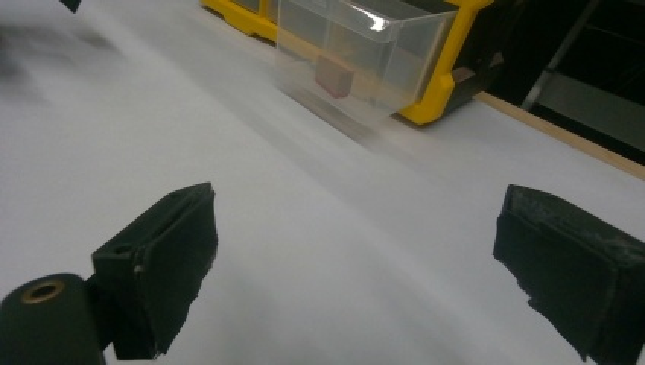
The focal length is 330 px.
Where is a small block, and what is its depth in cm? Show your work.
Position in the image: (333, 76)
Edge pixels: (326, 90), (338, 65)
Size in the image = √((338 - 326)² + (90 - 65)²) = 28 px
Actual size ≈ 2.3 cm
Depth = focal length × actual size / size in the image = 330 × 2.3 / 28 = 27.1 cm
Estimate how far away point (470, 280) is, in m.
0.192
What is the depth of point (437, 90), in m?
0.283
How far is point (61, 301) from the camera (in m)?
0.057
